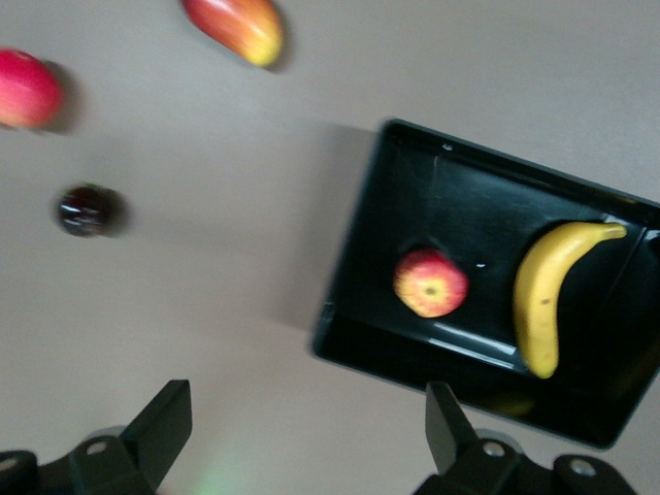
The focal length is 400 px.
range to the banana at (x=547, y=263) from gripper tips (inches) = 13.8
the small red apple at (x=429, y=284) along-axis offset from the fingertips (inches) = 9.7
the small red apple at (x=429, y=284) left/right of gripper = right
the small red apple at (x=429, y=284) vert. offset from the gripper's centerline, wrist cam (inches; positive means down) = -0.3
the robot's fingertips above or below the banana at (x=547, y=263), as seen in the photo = below
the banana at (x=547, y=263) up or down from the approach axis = up
